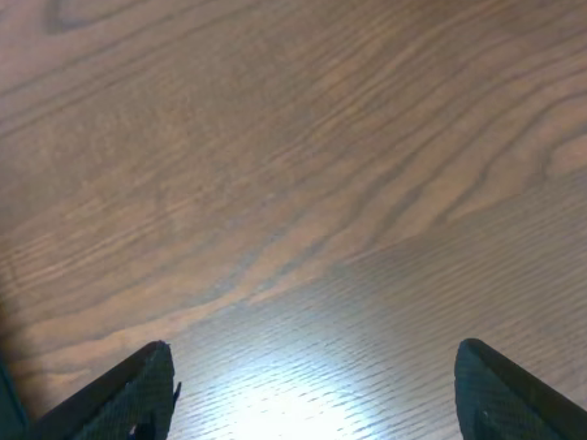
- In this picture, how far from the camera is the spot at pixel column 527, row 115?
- 26.5 centimetres
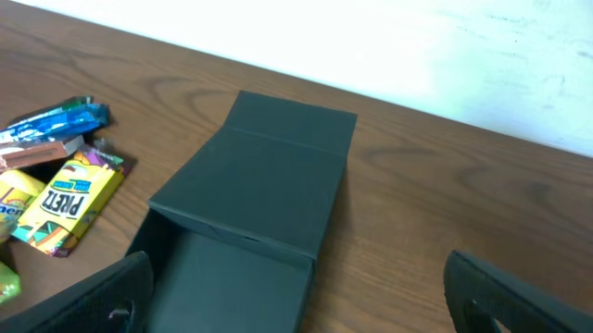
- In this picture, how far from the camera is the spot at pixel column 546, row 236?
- 37.1 centimetres
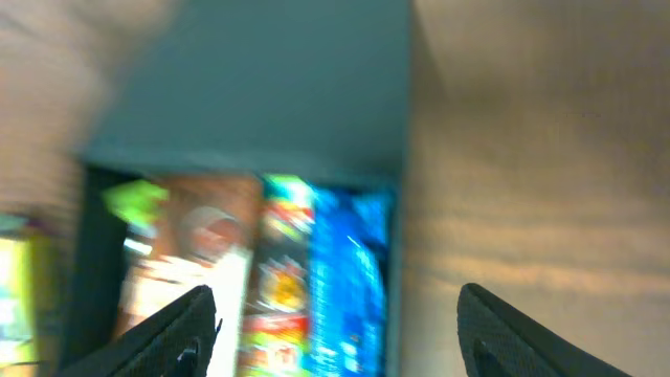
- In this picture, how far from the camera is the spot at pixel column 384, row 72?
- 21.8 centimetres
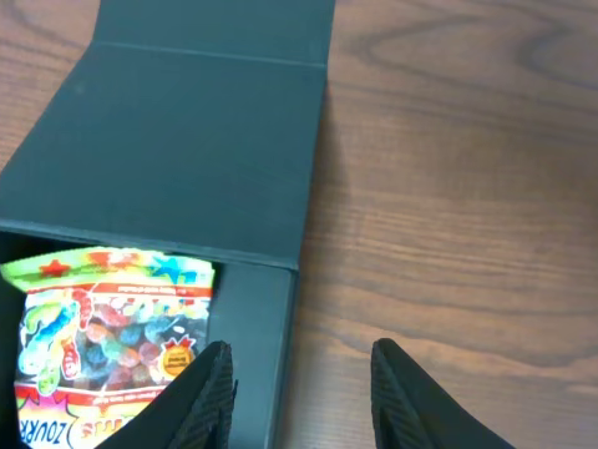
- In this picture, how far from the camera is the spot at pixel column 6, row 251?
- 26.3 centimetres
